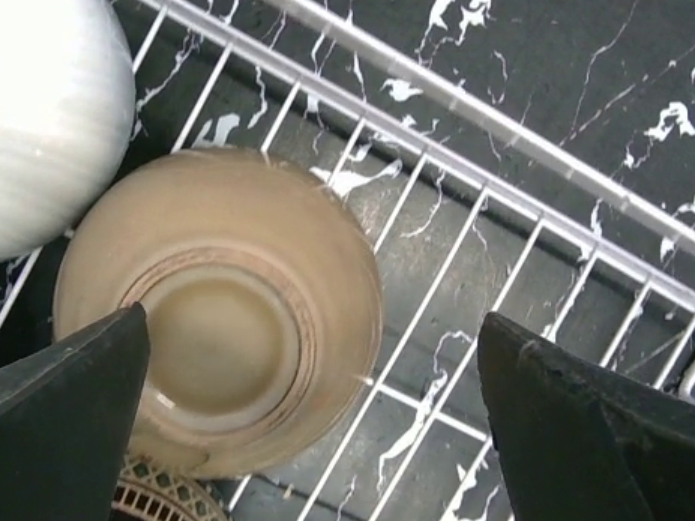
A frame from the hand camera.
greater camera distance (point <0, 391>, point <5, 255>): point <5, 255>
depth to point <530, 287> (meters): 0.28
point <497, 272> range from camera (meters): 0.27
